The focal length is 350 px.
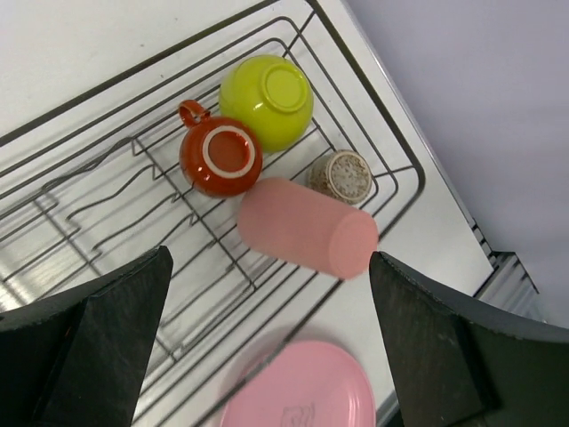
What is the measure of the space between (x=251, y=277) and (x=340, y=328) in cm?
14.0

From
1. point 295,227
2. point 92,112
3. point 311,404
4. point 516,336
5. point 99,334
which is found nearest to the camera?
point 516,336

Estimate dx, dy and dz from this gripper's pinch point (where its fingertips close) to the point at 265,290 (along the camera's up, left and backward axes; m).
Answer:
(-0.071, 0.015, -0.267)

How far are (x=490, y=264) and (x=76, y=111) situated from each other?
632 millimetres

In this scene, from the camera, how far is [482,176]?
0.556 meters

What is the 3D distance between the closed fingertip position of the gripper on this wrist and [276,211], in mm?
178

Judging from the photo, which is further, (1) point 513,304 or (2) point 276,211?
(1) point 513,304

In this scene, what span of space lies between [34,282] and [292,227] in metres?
0.250

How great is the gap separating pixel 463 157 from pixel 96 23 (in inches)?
21.24

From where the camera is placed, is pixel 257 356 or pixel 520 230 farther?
pixel 520 230

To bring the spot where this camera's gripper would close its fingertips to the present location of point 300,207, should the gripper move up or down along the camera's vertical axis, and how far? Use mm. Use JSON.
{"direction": "up", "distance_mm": 25}

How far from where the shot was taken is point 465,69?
0.477 meters

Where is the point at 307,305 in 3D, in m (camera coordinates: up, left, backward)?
(-0.112, -0.030, -0.437)

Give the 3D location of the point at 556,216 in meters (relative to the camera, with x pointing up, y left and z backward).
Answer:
(-0.001, -0.400, -0.502)

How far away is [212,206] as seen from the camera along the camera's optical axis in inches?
15.73

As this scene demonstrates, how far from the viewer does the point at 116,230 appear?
35.7 centimetres

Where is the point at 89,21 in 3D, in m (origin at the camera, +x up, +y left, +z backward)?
(0.206, 0.206, -0.366)

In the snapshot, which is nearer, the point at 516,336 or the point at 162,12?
the point at 516,336

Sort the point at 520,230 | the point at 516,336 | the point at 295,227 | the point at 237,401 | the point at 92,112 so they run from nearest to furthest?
the point at 516,336 → the point at 295,227 → the point at 92,112 → the point at 237,401 → the point at 520,230

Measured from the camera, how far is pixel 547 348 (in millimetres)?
50

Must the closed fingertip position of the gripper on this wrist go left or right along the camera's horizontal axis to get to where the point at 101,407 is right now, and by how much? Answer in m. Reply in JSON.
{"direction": "left", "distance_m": 0.044}

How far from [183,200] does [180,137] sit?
0.071 metres

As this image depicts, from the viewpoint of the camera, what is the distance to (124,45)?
376 mm

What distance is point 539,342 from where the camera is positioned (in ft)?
0.171

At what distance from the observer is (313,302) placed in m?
0.440

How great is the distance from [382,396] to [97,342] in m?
0.470

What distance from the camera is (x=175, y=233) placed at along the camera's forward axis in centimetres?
38.1
